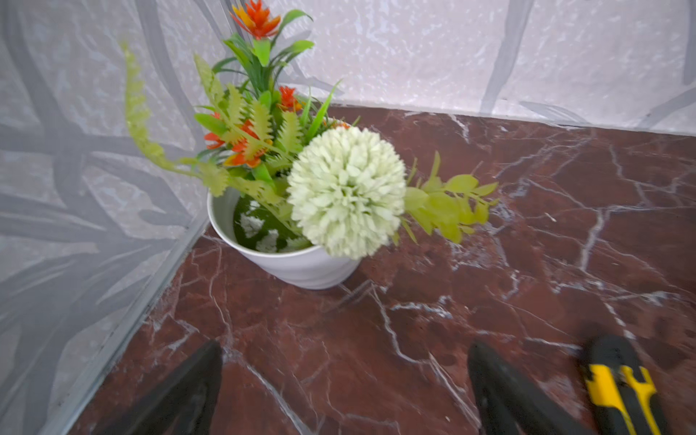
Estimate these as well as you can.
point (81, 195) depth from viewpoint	10.1 inches
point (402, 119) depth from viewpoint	15.1 inches
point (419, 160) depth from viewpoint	13.2 inches
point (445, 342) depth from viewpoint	8.5 inches
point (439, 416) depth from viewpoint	7.4 inches
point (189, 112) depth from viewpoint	13.8 inches
